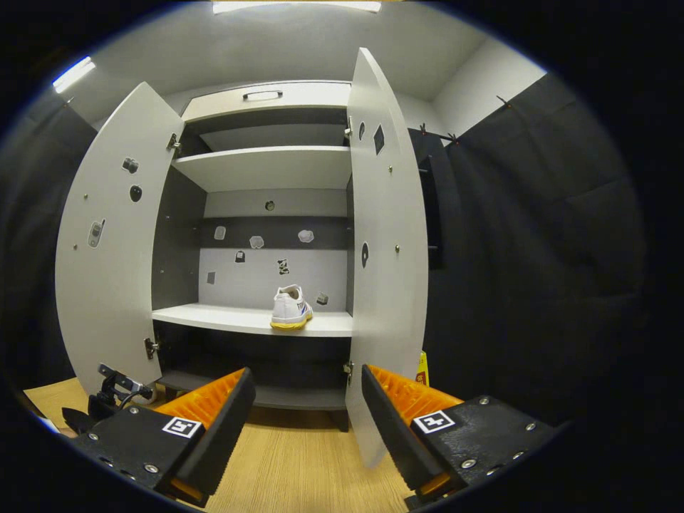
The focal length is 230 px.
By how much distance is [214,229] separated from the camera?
0.675 m

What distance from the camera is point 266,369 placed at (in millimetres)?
538

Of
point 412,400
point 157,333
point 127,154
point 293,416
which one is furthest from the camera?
point 293,416

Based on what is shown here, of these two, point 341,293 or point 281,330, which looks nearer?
point 281,330

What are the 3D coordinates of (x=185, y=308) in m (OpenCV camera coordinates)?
(-0.421, 0.164, 0.498)

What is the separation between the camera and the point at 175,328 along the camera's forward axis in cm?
47.0

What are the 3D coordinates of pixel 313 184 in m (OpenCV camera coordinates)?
(-0.083, -0.262, 0.689)

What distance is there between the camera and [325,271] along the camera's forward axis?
71.4 centimetres

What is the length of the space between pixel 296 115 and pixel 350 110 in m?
0.162

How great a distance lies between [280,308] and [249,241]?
383mm

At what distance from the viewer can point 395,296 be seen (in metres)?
0.224

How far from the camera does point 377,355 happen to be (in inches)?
10.02

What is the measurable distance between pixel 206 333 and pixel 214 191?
1.827 ft

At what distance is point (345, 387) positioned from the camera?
470 millimetres

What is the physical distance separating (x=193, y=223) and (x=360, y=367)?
25.68 inches

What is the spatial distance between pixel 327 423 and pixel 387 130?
0.694 m

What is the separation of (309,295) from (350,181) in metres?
0.412

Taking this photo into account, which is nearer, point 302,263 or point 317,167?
point 317,167

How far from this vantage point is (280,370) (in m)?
0.539

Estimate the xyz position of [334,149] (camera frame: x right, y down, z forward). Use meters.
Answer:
(-0.008, -0.286, 0.486)

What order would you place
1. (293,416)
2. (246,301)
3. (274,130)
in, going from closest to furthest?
(293,416)
(274,130)
(246,301)

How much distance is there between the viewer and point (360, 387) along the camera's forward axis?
31.7 centimetres

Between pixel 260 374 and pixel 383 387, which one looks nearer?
pixel 383 387
